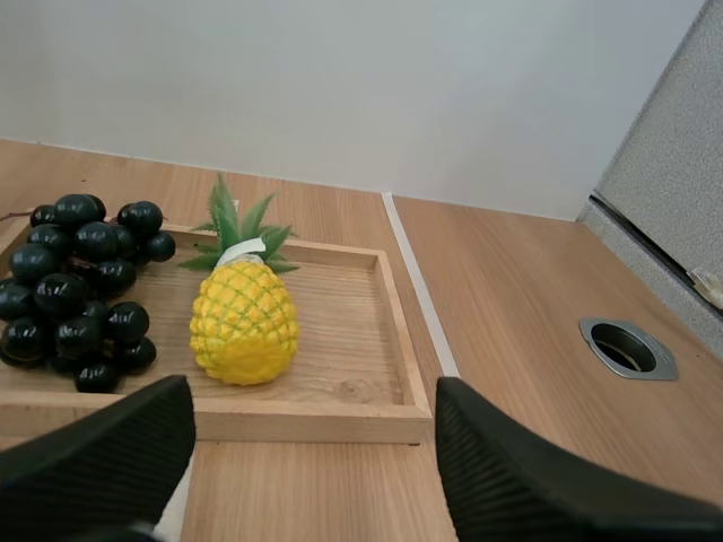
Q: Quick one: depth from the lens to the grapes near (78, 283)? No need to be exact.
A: 217 mm
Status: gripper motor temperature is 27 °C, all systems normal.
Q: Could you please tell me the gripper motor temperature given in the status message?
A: The gripper motor temperature is 27 °C.
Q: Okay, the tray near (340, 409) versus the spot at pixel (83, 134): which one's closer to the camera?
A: the tray near (340, 409)
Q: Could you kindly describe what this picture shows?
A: The picture shows a wooden tray holding dark grapes and a yellow pineapple on a wood-look table, with two black gripper fingers in the foreground and a pale wall behind.
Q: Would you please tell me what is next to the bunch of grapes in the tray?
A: A yellow pineapple with green leaves is next to the grapes.
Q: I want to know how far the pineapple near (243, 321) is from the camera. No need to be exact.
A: 215 mm
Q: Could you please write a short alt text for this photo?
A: A toy pineapple and a bunch of dark grapes in a wooden tray, seen between black gripper fingers.
